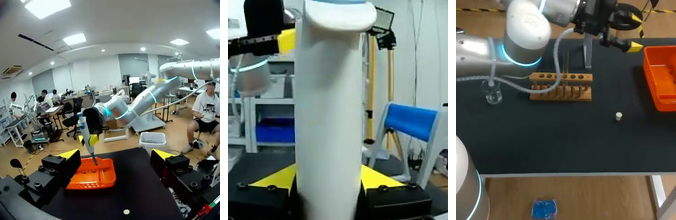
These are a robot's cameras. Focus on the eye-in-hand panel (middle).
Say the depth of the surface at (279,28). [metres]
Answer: Around 0.336 m
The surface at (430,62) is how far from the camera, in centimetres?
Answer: Around 291.9 cm
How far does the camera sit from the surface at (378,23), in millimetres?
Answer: Around 2011 mm
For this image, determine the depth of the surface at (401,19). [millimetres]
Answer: Around 2793 mm
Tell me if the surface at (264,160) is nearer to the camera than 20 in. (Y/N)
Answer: N
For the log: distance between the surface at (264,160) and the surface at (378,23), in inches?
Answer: Around 65.1 in
